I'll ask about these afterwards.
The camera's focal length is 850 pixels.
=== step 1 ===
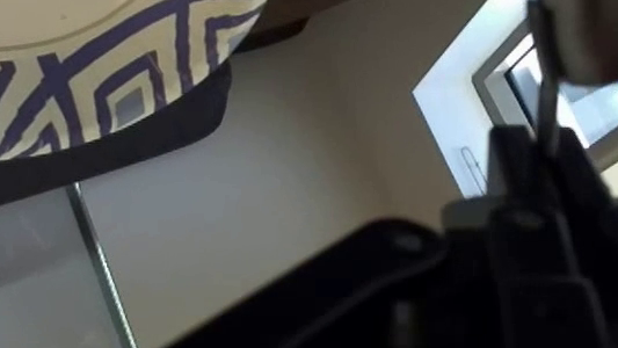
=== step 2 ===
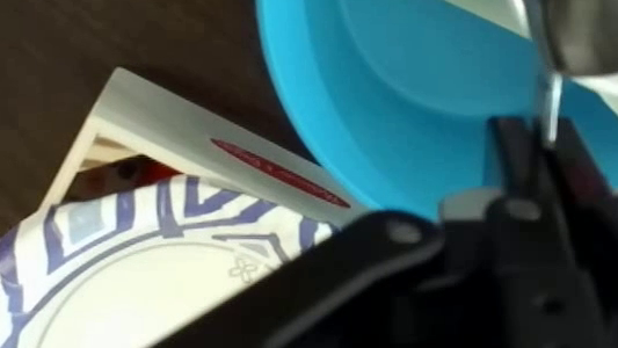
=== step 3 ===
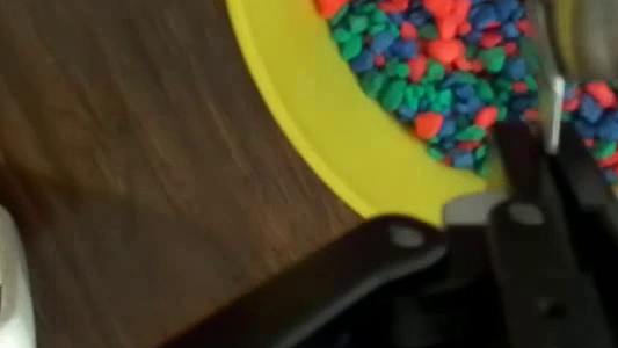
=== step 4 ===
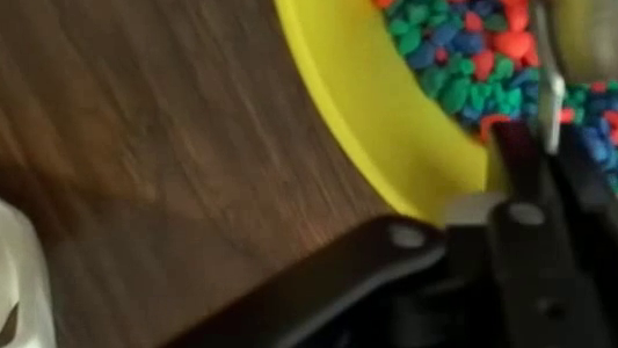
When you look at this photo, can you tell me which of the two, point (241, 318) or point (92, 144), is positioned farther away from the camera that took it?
point (92, 144)
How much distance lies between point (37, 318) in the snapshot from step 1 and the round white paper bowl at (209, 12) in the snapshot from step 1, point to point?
around 138.1 cm
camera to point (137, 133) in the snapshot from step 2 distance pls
around 26.0 cm
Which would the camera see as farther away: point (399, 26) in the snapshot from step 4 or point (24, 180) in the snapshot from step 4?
point (24, 180) in the snapshot from step 4
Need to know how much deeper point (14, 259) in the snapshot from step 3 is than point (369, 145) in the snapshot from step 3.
around 3.9 cm
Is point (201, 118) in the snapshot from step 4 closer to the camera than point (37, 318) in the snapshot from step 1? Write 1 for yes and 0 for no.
1
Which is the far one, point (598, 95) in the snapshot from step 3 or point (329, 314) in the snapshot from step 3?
point (598, 95) in the snapshot from step 3
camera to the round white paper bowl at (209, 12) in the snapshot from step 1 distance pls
around 30.2 cm
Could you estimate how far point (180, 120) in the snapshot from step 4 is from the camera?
around 23.4 cm
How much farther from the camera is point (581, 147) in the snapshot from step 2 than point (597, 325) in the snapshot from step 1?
5.6 cm
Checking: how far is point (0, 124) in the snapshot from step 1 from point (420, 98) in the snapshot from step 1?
around 125.9 cm
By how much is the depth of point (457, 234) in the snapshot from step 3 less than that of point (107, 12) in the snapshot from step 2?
17.5 cm
